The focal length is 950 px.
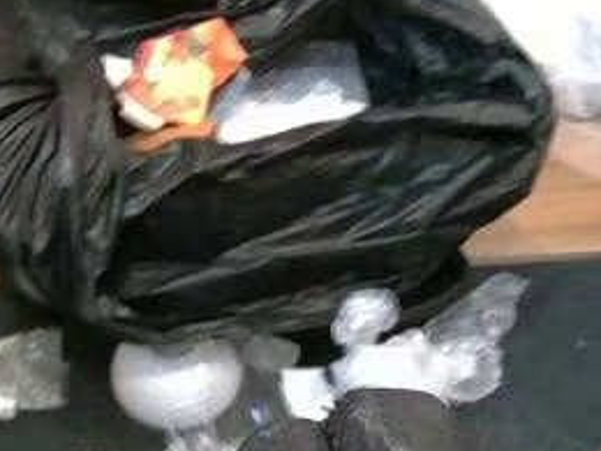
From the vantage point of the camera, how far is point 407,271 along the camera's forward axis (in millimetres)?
791

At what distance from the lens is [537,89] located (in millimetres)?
817

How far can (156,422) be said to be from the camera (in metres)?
0.736

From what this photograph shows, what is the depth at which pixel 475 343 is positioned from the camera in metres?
0.820

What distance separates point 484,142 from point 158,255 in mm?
287

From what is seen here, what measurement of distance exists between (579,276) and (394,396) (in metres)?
0.915

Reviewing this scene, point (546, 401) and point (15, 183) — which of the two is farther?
point (546, 401)

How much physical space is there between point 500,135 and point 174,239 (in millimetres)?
285

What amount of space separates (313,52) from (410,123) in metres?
0.218

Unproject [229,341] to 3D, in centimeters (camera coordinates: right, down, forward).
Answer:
(-5.6, 9.4, 75.7)

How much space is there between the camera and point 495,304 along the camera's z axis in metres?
0.860

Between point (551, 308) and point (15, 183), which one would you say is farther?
point (551, 308)

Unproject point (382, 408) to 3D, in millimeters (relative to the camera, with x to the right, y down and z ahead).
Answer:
(8, 17, 86)

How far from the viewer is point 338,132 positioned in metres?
0.750

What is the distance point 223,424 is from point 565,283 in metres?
0.398

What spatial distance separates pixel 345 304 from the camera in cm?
75.4

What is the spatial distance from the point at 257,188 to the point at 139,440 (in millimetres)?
219

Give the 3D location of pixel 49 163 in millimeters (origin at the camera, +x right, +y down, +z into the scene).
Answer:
(-178, -44, 669)

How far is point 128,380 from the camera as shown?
2.393 feet

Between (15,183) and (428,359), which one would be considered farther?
(428,359)

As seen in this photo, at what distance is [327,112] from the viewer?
2.995 feet
